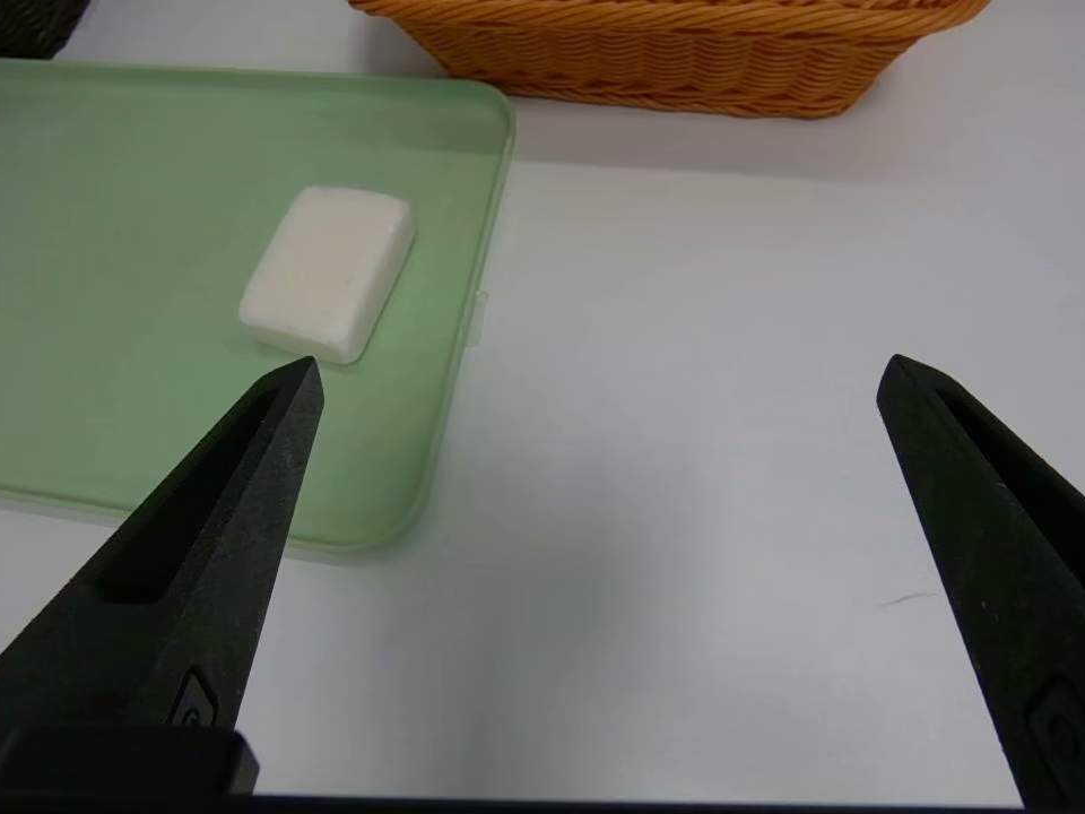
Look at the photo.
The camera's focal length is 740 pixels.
Question: To pick up the white sponge-like block at (326,275), how wide is it across? I need it in centimeters. Use a full sentence.
Answer: The estimated width of the white sponge-like block at (326,275) is 6.2 centimetres.

Question: Along whichever side is longest, how long is the white sponge-like block at (326,275)? I need it in centimeters. Use a full sentence.
Answer: Lengthwise, the white sponge-like block at (326,275) comes in at around 8.7 centimetres.

